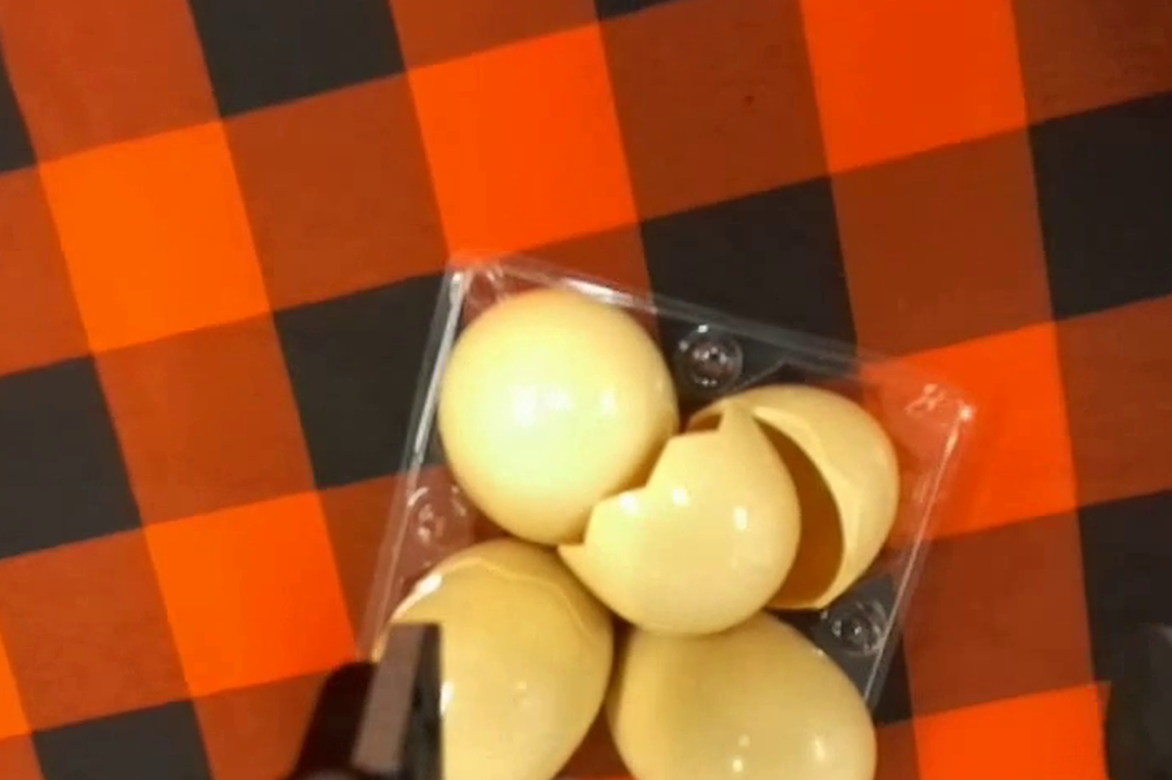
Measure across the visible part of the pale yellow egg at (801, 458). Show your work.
Real size ≈ 3.9 cm
Edges: (769, 386), (856, 579)
Size in pixels = √((856 - 769)² + (579 - 386)²) = 212 px
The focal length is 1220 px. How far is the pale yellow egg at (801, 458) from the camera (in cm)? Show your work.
Depth = focal length × real size / size in pixels = 1220 × 3.9 / 212 = 22.4 cm
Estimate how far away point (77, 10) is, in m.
0.252
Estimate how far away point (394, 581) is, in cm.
27.4
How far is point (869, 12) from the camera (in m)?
0.244
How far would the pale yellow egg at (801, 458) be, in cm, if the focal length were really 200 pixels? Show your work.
Depth = focal length × real size / size in pixels = 200 × 3.9 / 212 = 3.7 cm
